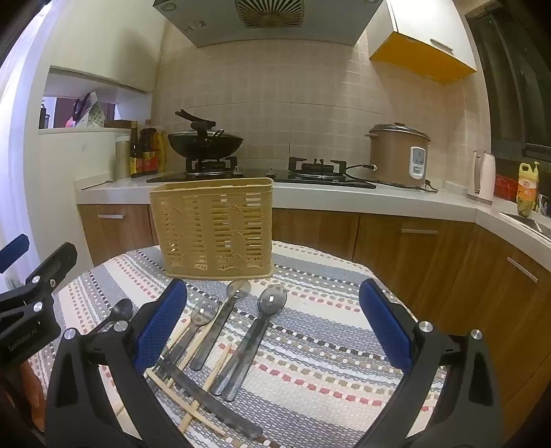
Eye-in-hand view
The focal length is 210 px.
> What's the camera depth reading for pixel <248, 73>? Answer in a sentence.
From the viewpoint of this photo, pixel <248, 73> is 36.3 in away.
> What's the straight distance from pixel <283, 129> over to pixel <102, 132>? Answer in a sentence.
The estimated distance from pixel <102, 132> to pixel <283, 129> is 36.3 in.
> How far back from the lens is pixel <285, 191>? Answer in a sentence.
The estimated depth of pixel <285, 191> from the camera is 21.2 in.
